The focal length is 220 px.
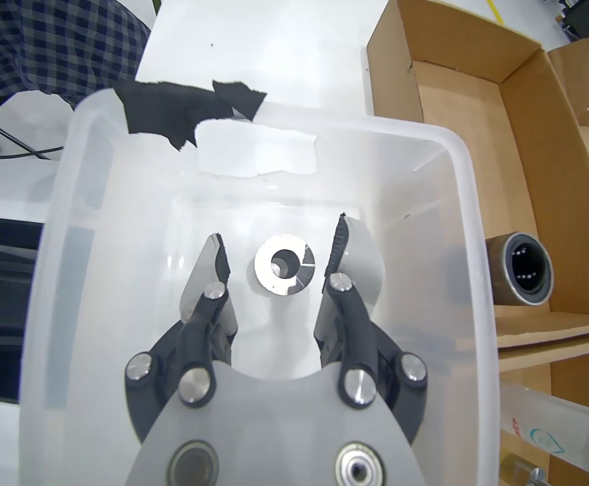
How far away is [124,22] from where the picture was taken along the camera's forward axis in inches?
11.48

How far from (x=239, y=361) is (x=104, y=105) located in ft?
0.580

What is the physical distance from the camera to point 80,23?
0.808ft

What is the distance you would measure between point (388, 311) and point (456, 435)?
79 millimetres

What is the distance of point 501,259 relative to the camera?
0.446ft

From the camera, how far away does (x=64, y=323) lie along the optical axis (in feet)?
0.280

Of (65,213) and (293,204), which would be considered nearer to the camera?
(65,213)

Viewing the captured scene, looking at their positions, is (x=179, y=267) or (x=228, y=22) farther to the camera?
(x=228, y=22)

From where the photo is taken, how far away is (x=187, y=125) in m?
0.109

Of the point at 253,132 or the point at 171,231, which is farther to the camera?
the point at 171,231

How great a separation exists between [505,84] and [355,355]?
1.371 ft

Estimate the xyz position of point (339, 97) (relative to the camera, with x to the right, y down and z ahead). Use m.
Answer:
(0.056, -0.147, 0.233)

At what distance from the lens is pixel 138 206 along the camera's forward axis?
149mm

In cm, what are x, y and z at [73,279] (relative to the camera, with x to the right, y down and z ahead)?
(-9.4, 2.0, 9.1)

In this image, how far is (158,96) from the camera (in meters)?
0.094

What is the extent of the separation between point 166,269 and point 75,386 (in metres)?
0.089

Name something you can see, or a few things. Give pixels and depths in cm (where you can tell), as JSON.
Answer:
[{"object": "dark cylinder", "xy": [519, 269], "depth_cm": 14.4}, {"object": "flat shiny metal ring", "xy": [285, 268]}, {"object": "cardboard box", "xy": [459, 91], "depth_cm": 25.9}, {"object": "clear plastic bin", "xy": [465, 156]}]

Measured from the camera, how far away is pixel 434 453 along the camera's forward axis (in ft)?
0.358
